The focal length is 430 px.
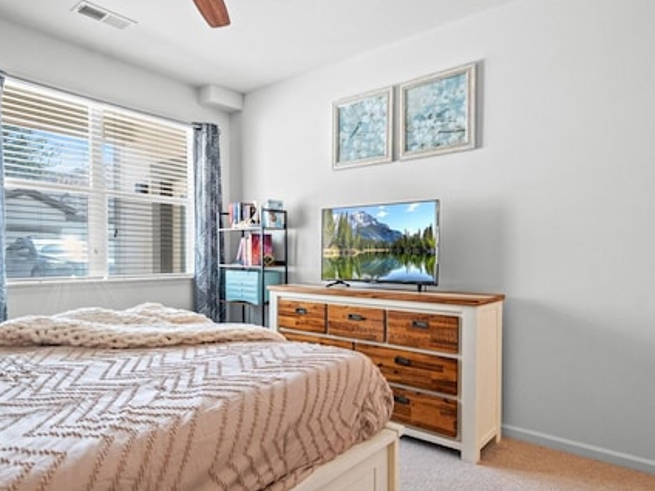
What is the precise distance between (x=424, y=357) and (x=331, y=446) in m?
1.22

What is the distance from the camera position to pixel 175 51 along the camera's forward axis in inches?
132

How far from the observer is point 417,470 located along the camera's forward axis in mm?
2268

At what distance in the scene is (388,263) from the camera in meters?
2.94

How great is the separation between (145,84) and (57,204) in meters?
1.26

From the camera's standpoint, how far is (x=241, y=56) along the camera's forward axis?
11.3 feet

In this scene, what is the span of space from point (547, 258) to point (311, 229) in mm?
1854

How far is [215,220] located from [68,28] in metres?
1.81

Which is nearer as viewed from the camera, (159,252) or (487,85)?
(487,85)

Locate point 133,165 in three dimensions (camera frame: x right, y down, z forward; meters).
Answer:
(-1.65, -0.67, 3.64)

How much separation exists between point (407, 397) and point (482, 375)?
45 centimetres

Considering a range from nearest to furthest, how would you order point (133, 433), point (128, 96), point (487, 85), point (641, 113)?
1. point (133, 433)
2. point (641, 113)
3. point (487, 85)
4. point (128, 96)

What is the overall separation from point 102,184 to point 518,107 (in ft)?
10.1

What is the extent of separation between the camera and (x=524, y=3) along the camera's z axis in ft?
8.82

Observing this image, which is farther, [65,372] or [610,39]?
[610,39]

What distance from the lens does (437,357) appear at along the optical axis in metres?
2.45

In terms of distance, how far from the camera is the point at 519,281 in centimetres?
268

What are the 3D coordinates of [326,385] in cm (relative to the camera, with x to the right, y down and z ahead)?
(0, 46, 141)

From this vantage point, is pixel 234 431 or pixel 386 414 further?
pixel 386 414

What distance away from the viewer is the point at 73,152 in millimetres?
3263

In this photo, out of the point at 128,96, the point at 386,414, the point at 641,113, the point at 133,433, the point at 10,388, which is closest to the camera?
the point at 133,433

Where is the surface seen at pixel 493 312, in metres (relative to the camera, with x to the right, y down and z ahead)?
(0.96, 0.39, 2.54)

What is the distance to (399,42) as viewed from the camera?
3.20 meters
